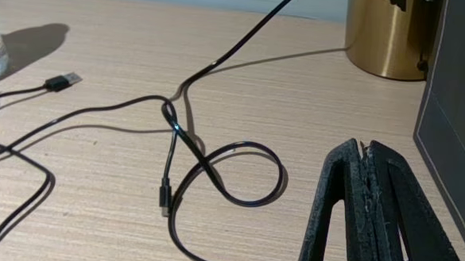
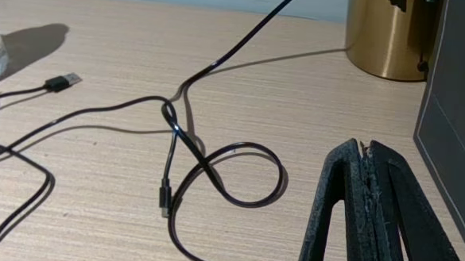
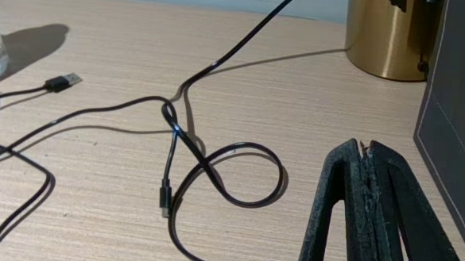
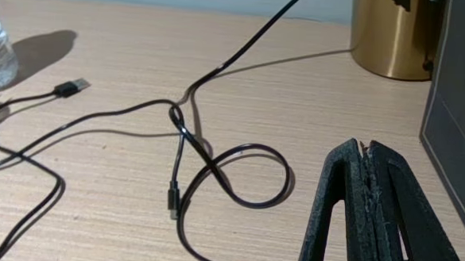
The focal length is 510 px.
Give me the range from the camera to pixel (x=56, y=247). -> 36.5 cm
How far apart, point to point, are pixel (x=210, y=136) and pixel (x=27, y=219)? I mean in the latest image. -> 15.1 cm
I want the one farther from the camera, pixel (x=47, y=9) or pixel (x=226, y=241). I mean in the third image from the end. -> pixel (x=47, y=9)
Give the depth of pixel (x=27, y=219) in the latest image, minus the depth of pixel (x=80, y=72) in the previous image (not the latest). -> -14.1 cm
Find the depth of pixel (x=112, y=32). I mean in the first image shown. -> 59.1 cm
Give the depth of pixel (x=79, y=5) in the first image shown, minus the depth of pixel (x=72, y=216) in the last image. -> 26.0 cm
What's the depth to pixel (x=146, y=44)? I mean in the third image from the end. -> 56.7 cm
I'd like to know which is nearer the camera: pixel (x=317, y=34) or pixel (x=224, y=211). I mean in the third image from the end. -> pixel (x=224, y=211)
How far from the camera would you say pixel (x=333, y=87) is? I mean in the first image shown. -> 48.8 cm
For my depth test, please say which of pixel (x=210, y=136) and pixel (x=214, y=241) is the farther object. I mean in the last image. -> pixel (x=210, y=136)
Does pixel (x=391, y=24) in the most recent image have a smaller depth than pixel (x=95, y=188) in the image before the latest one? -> no
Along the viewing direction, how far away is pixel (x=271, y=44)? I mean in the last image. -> 56.4 cm
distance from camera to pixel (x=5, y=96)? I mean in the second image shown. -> 50.5 cm
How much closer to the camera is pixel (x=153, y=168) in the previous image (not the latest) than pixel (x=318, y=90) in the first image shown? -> 7.1 cm
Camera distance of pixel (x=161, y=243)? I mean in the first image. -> 35.4 cm
